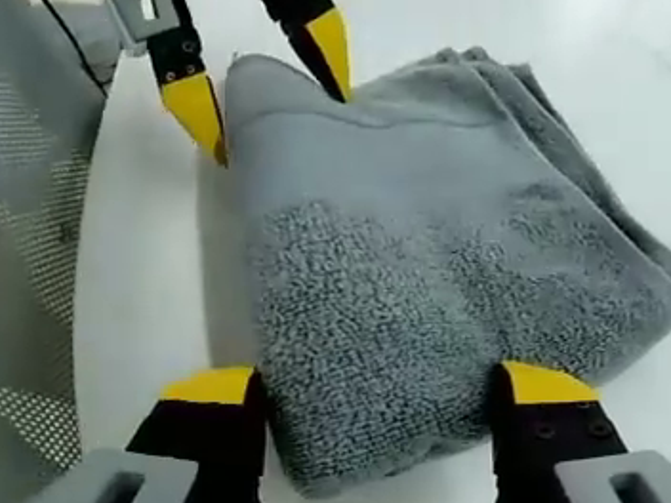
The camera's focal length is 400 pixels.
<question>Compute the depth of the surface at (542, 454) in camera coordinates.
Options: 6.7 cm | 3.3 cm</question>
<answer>6.7 cm</answer>
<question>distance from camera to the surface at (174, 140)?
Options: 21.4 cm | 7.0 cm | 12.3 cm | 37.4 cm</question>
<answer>21.4 cm</answer>
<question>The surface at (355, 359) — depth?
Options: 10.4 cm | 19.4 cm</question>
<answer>10.4 cm</answer>
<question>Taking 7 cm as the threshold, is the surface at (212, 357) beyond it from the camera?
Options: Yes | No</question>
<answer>Yes</answer>
